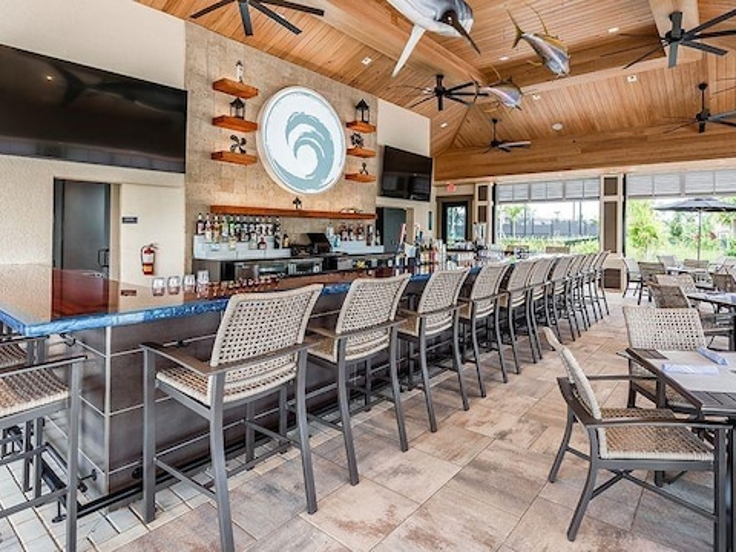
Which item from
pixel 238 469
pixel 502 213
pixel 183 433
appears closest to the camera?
pixel 238 469

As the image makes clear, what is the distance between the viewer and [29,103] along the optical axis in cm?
443

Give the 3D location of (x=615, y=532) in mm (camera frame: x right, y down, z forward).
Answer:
(1121, 1161, 2024)

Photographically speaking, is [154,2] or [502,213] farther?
[502,213]

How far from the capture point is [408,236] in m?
10.3

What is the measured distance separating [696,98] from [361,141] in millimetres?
6398

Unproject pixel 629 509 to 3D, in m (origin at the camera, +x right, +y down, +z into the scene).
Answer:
(1.28, 1.15, 2.19)

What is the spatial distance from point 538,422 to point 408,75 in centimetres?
652

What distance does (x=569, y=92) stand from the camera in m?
9.03

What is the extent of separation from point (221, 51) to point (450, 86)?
13.4 ft

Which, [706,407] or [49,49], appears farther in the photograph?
[49,49]

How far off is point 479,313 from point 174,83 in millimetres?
4442

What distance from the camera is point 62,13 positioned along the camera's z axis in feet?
15.6

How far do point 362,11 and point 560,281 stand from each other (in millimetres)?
4192

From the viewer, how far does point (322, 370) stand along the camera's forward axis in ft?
10.8

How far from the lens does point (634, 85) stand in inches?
331

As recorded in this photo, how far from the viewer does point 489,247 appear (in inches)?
332

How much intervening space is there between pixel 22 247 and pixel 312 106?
4202 millimetres

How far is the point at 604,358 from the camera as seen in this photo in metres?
5.08

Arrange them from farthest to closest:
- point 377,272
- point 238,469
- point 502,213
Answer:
point 502,213, point 377,272, point 238,469

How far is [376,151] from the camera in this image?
8.45m

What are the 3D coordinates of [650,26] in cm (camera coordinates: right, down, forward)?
(413, -364, 649)

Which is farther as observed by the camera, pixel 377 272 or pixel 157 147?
pixel 157 147
